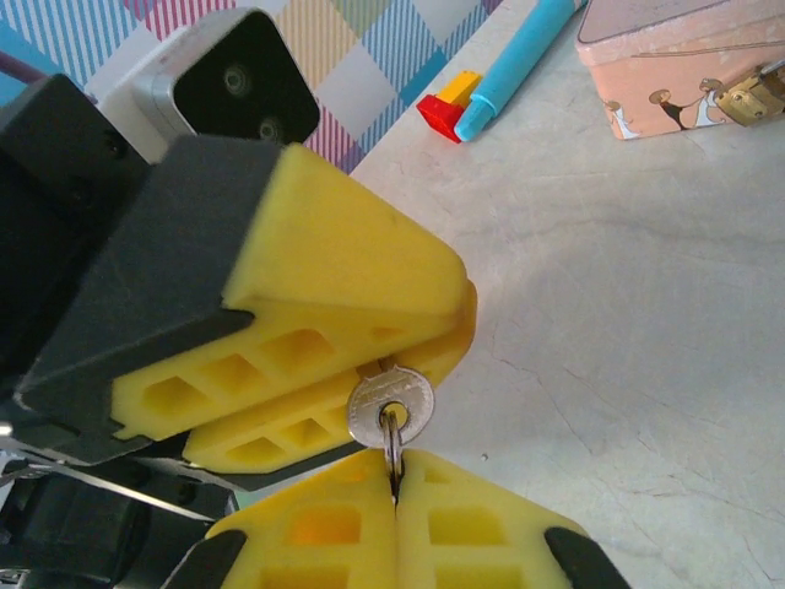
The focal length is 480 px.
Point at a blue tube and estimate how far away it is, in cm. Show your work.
Pixel: (497, 80)
Endpoints: (501, 53), (527, 73)
Size in the image = √((527 - 501)² + (73 - 53)²) = 33 px
Real size ≈ 3.2 cm
Depth = focal length · real size / size in the image = 480 · 3.2 / 33 = 46.5 cm
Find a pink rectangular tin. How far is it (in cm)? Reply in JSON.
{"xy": [658, 55], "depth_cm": 28.9}
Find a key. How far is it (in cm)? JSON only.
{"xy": [374, 426], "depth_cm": 8.8}
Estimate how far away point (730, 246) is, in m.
0.27
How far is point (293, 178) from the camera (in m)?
0.08
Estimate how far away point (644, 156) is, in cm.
33.8
